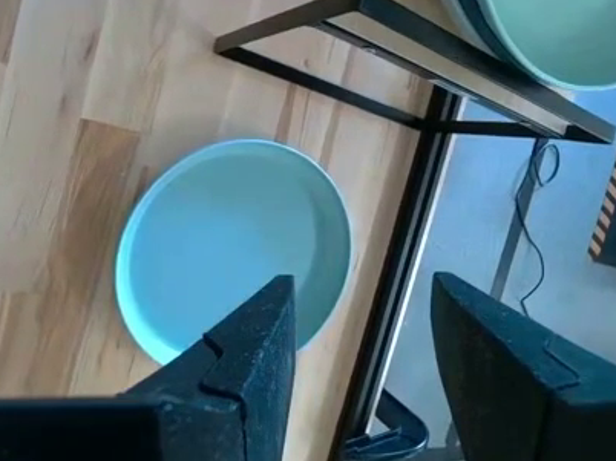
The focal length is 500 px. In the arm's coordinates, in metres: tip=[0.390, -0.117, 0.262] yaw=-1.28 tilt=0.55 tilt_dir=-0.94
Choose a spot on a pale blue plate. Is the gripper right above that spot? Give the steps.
Pale blue plate: pixel (238, 222)
Spot straight below the gripper: (136, 174)
Error right in the image ≈ 0.072 m
Error up in the image ≈ -0.040 m
Image right, in the arm's axes = (cos(yaw), sin(yaw)) = (cos(-1.28), sin(-1.28)) = (0.287, -0.958)
Image up, in the arm's axes = (-sin(yaw), cos(yaw)) = (0.958, 0.287)
Move = error right · image right + error up · image up = 0.072 · (0.287, -0.958) + (-0.040) · (0.958, 0.287) = (-0.018, -0.080) m
New position = tip + move = (0.390, -0.117) + (-0.018, -0.080) = (0.372, -0.197) m
Distance to move = √((-0.018)² + (-0.080)²) = 0.082 m
Lined up (within 0.02 m)? 0.082 ≥ 0.02, so no
